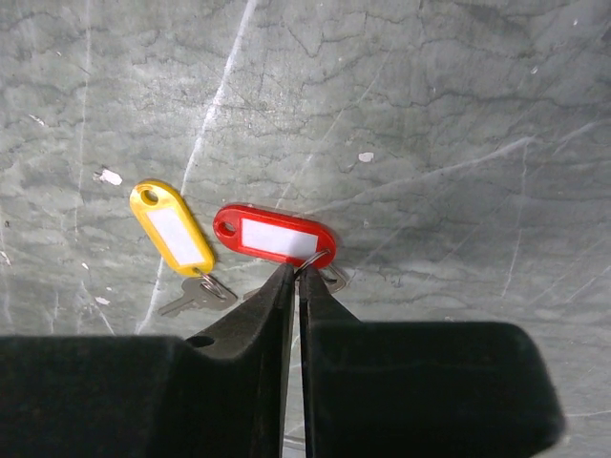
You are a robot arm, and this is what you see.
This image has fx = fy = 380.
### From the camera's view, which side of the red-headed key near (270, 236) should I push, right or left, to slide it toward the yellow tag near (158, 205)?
right

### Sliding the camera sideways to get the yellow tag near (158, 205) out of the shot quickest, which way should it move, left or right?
right

